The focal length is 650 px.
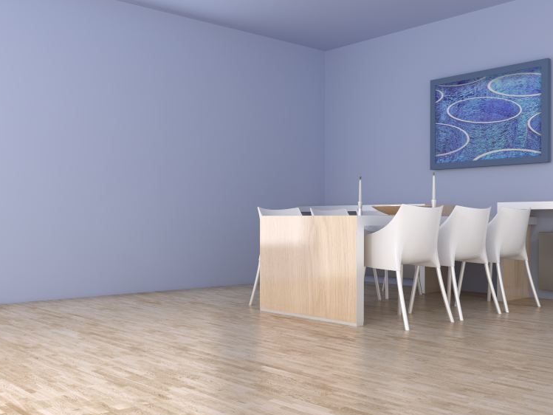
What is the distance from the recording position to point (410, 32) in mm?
6842

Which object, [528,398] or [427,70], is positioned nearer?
[528,398]

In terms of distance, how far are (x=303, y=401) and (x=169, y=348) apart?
1.25 metres

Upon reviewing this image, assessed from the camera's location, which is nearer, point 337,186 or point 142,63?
point 142,63

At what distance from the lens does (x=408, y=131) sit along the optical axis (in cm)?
684

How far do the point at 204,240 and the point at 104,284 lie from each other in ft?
3.72

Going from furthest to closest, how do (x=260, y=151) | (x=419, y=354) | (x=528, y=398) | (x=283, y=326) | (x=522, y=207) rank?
1. (x=260, y=151)
2. (x=522, y=207)
3. (x=283, y=326)
4. (x=419, y=354)
5. (x=528, y=398)

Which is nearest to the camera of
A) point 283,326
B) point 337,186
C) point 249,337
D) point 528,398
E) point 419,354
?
point 528,398

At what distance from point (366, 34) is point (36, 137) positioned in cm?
357

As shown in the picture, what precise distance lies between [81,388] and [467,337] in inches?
87.0

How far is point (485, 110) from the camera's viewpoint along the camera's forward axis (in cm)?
605

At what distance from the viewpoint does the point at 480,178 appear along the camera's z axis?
20.2ft

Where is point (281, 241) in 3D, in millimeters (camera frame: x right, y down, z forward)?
(39, 251, 4782)

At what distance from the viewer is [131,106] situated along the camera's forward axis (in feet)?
20.3

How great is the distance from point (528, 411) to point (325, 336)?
1663 millimetres

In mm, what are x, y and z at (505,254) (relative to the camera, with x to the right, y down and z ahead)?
(1778, 364, 5001)

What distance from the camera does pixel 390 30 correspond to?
6931 mm

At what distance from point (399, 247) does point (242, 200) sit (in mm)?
3082

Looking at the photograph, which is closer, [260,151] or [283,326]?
[283,326]

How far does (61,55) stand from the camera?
5.78 meters

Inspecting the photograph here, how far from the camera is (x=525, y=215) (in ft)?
16.4

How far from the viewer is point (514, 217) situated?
16.2 ft

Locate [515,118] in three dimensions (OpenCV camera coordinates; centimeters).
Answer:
(215, -80, 581)
